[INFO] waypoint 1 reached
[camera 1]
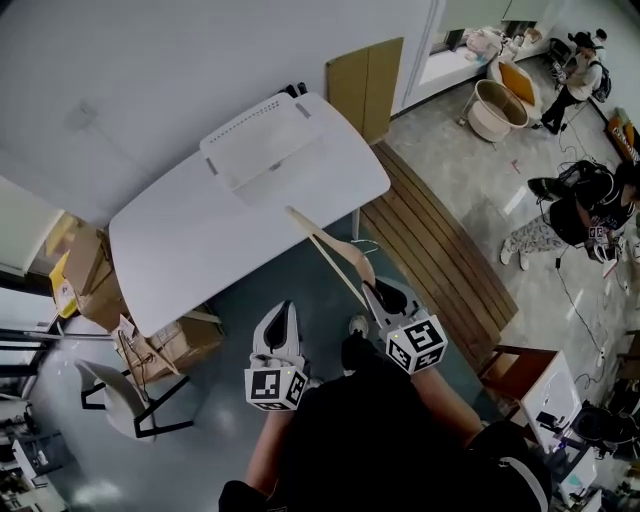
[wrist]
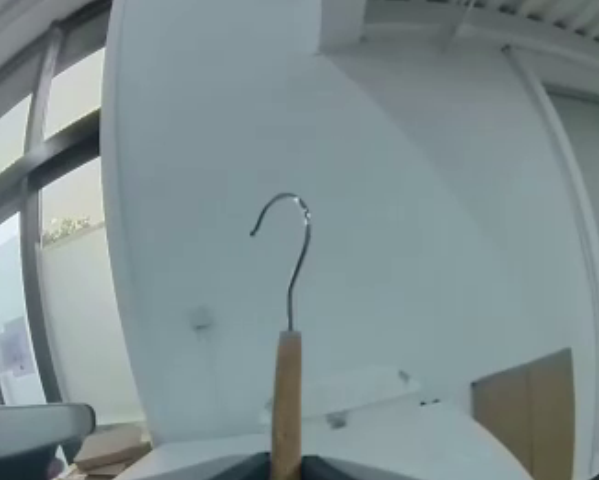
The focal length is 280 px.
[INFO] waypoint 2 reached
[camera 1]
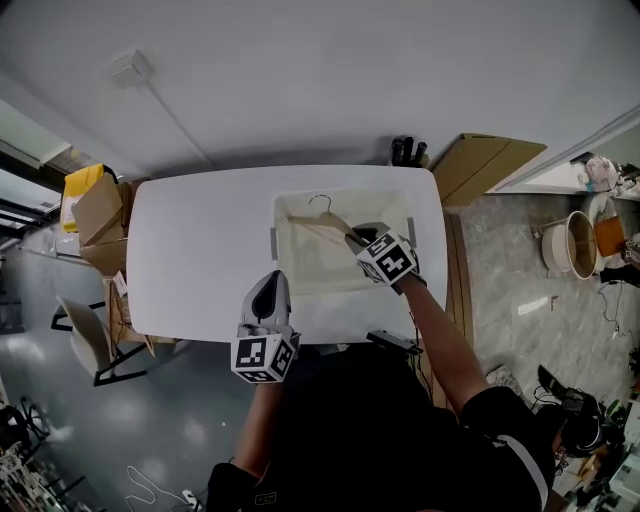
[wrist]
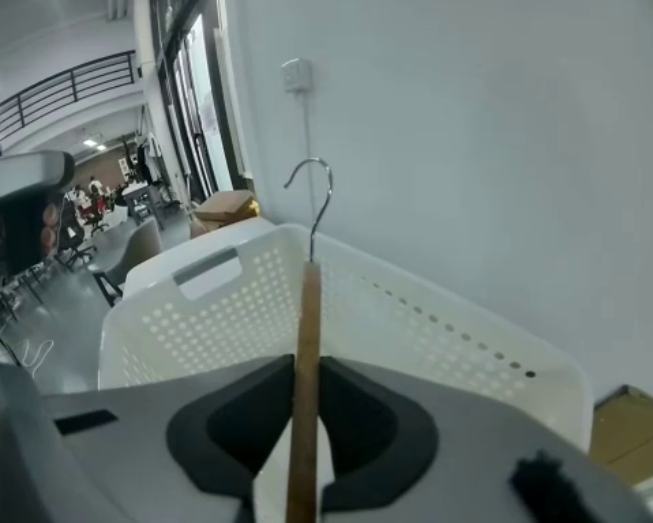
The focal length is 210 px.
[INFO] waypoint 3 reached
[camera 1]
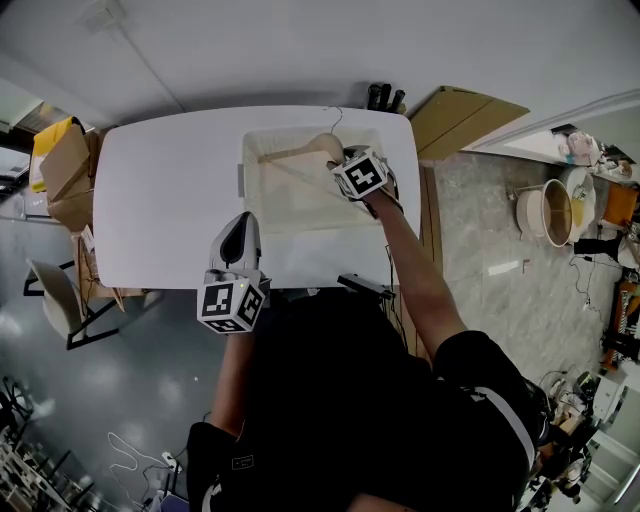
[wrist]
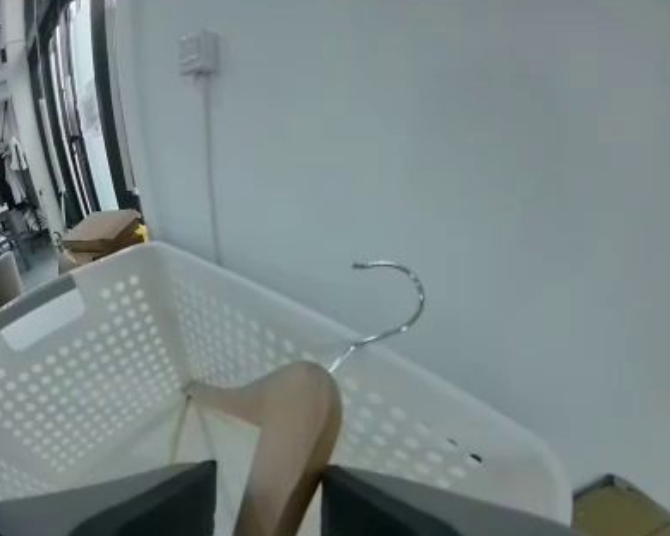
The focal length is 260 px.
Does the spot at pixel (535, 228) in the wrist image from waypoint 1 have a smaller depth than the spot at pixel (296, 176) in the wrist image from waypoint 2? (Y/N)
N

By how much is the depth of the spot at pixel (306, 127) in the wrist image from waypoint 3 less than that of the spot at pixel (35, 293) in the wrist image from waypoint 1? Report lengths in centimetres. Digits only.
100.1

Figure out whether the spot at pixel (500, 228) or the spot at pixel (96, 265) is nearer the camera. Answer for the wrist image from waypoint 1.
spot at pixel (500, 228)

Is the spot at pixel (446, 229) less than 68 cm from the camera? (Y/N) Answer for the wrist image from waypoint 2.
Y

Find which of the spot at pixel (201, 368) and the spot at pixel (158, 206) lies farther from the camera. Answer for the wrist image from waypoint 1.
spot at pixel (158, 206)

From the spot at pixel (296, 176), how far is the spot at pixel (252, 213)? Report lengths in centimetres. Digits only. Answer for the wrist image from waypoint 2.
39.2

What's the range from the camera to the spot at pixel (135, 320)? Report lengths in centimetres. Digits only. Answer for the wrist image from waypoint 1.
106.6

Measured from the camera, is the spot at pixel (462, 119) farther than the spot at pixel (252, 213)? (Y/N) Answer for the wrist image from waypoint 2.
N

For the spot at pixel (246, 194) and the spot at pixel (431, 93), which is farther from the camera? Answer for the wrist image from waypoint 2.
spot at pixel (246, 194)

